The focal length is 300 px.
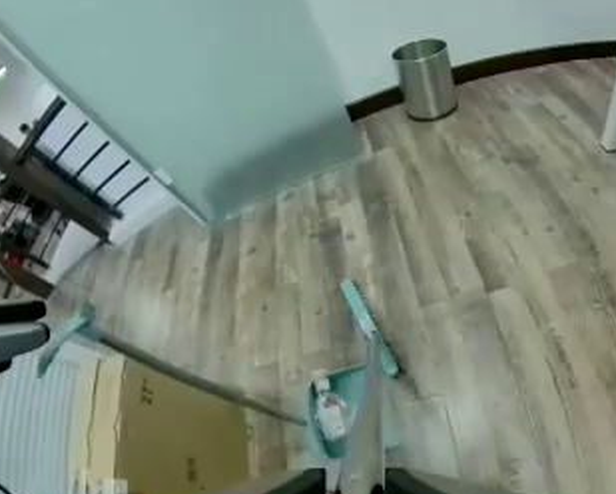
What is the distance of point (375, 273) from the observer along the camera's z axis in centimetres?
94.7

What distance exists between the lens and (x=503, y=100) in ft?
3.828

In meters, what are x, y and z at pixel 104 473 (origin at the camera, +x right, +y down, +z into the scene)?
(-0.450, 0.433, 0.460)

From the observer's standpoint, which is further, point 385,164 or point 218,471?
point 385,164

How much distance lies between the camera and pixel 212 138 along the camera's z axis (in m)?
1.277

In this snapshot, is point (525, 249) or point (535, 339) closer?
point (535, 339)

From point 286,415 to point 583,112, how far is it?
1574 mm

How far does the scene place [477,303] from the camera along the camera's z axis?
0.728 meters

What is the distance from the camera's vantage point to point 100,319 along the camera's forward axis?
1.762m

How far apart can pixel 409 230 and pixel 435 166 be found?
12.50 inches

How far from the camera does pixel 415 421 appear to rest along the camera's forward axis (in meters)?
0.626

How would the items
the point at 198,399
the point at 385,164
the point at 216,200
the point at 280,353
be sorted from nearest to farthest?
the point at 198,399
the point at 280,353
the point at 385,164
the point at 216,200

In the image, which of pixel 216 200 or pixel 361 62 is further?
pixel 216 200

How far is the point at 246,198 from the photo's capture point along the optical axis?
1.517 meters

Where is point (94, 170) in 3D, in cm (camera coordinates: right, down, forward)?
(-140.6, -55.9, 186.7)

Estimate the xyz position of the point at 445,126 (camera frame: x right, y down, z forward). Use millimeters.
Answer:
(568, -544, 1215)

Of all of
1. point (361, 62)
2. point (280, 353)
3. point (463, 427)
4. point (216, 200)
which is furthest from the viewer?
point (216, 200)

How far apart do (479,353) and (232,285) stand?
97.4 centimetres

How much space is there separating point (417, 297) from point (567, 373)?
1.501 ft

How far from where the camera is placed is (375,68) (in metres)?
1.356

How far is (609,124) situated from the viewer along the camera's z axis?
29.13 inches

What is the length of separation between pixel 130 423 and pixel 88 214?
2.005 m

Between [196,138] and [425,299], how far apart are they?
1113 mm
